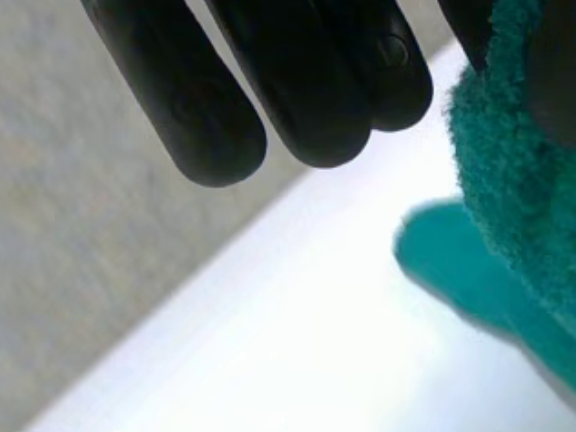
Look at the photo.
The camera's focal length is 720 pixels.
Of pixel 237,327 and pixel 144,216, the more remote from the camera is pixel 144,216.
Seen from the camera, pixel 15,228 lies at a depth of 0.702 meters.
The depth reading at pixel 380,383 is 0.389 meters.
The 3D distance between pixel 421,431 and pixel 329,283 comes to 0.196 meters.
